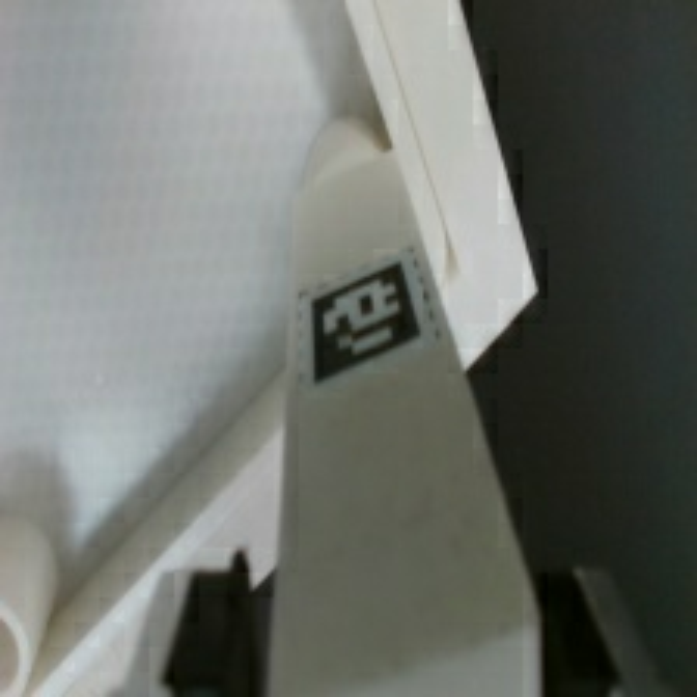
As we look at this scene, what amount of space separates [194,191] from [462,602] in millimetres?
140

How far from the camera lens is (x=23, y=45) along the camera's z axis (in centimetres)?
15.6

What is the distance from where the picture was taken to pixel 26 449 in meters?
0.191

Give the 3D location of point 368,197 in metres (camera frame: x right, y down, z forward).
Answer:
(0.004, -0.022, 0.133)

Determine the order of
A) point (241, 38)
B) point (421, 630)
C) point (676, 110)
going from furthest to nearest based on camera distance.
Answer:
1. point (676, 110)
2. point (241, 38)
3. point (421, 630)

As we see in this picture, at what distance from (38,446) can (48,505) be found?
0.051ft

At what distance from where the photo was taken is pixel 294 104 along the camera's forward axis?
0.555ft

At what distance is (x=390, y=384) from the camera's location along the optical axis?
0.287ft

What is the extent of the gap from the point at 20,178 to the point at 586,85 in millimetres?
199

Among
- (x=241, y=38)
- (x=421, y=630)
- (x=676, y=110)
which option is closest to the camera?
(x=421, y=630)

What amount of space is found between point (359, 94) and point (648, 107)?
0.110 m

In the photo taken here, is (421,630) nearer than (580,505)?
Yes

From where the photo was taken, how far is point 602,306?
0.204 meters

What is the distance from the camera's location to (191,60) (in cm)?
16.3

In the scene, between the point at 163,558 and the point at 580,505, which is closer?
the point at 163,558

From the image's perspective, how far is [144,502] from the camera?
20.2 centimetres

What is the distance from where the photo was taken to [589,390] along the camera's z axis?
8.41 inches

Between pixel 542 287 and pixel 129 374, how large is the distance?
16.3cm

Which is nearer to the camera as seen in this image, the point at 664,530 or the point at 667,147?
the point at 667,147

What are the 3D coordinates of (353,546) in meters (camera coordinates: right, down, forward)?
(0.000, 0.016, 0.069)

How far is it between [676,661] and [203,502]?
249 millimetres

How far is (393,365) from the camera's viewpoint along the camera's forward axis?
9.0 centimetres

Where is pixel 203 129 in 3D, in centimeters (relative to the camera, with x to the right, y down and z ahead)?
(-5.1, -4.1, 16.8)
